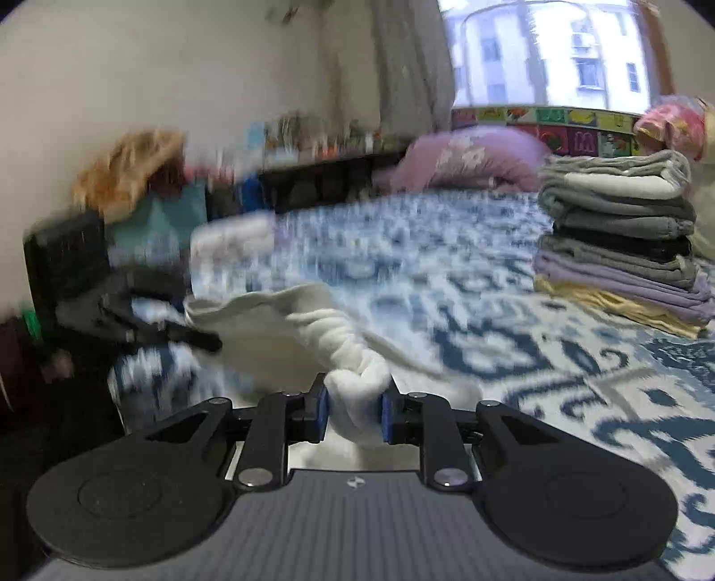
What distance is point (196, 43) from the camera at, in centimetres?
Approximately 136.1 cm
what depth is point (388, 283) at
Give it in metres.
Approximately 0.509 m
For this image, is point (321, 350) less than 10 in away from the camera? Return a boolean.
True
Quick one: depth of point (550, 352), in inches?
Approximately 12.1 in
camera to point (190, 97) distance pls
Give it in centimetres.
Approximately 145.9 cm
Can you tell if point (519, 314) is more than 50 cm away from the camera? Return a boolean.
False
